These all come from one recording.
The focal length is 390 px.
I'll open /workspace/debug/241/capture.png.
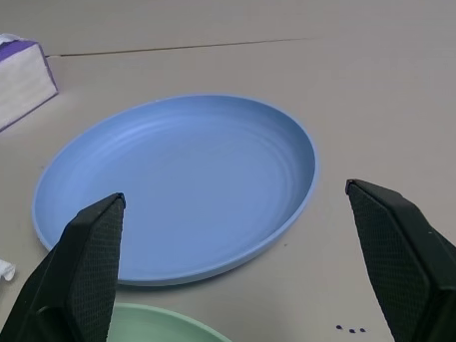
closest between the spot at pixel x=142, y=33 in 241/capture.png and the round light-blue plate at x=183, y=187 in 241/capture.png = round light-blue plate at x=183, y=187 in 241/capture.png
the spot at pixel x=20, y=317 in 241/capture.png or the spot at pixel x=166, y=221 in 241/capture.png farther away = spot at pixel x=166, y=221 in 241/capture.png
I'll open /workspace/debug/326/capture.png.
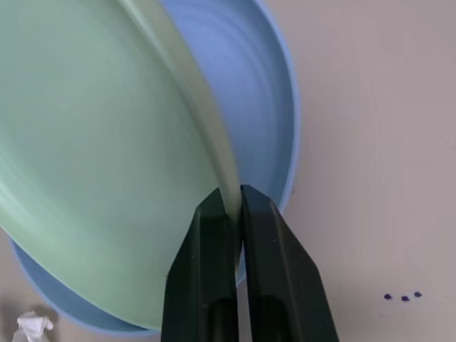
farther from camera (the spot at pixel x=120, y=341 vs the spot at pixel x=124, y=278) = spot at pixel x=120, y=341
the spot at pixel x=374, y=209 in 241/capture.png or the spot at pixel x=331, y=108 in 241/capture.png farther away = spot at pixel x=331, y=108 in 241/capture.png
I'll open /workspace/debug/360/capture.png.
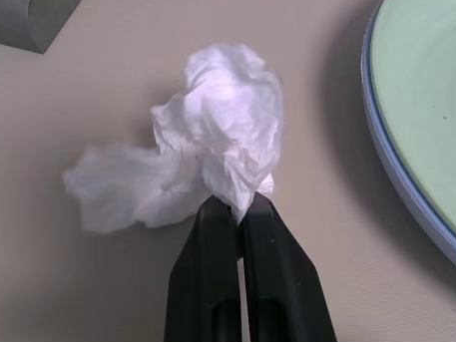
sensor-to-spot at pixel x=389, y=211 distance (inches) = 5.6
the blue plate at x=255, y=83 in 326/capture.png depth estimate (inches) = 7.0
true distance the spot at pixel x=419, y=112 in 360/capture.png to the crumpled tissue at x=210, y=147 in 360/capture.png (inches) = 3.7
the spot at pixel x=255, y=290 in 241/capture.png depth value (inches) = 8.6
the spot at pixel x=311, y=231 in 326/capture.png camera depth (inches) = 6.6
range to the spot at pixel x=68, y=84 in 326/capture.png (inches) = 5.7
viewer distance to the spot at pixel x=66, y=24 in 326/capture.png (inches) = 5.0
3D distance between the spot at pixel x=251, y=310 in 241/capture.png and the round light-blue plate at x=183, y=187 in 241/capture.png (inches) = 4.3
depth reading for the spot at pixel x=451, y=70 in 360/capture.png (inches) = 6.7
